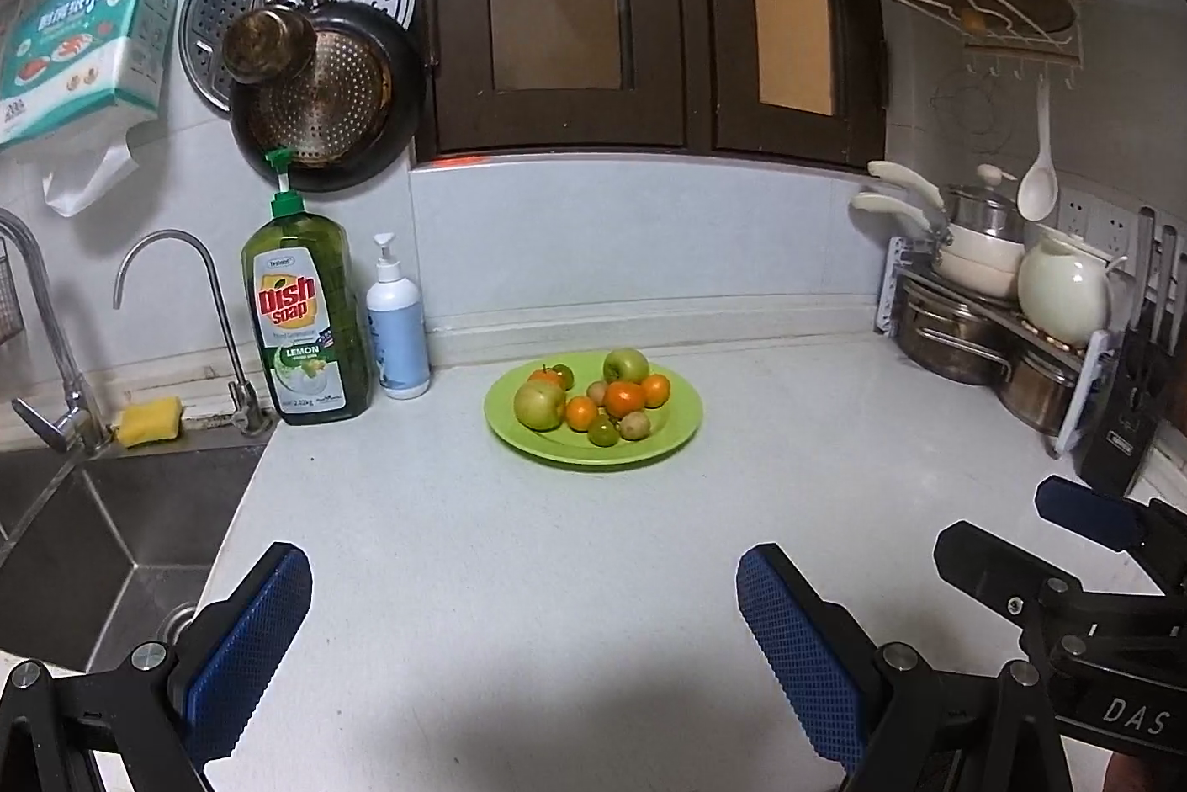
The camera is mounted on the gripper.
To reach the plate seen at (677, 418), which way would the green dish soap bottle need to slide across the image, right or left? Answer: Right
If the gripper fingers can only open to 9 centimetres, is the green apple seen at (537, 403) too wide to fit between them? (yes/no) Answer: No
in the photo, does the green apple have to go down or up to get to the green dish soap bottle? Answer: Up
To be placed on the plate seen at (677, 418), does the green dish soap bottle have to go down or up in the frame? Answer: Down
